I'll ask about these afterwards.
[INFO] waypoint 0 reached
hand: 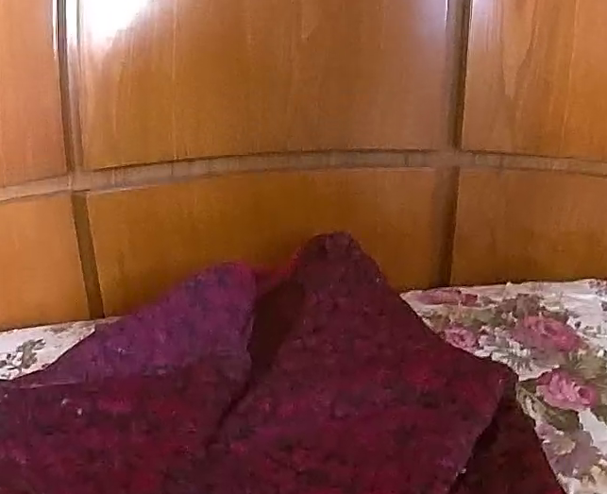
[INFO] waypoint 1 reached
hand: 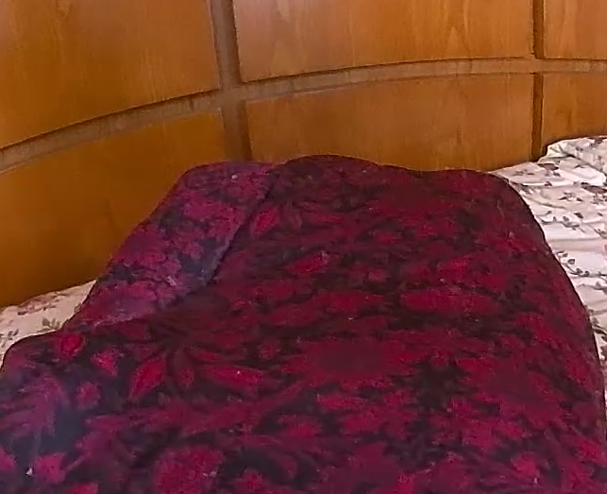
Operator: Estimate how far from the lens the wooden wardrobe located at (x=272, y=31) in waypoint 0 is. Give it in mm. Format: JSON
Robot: {"value_mm": 566}
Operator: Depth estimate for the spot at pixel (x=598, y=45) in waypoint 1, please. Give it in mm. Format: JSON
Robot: {"value_mm": 755}
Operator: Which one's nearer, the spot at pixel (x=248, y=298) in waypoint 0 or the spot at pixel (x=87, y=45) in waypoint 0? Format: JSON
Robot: {"value": "spot at pixel (x=248, y=298) in waypoint 0"}
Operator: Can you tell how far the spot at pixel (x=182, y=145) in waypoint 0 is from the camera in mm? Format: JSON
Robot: {"value_mm": 597}
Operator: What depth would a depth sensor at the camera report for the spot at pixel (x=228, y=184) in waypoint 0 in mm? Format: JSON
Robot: {"value_mm": 617}
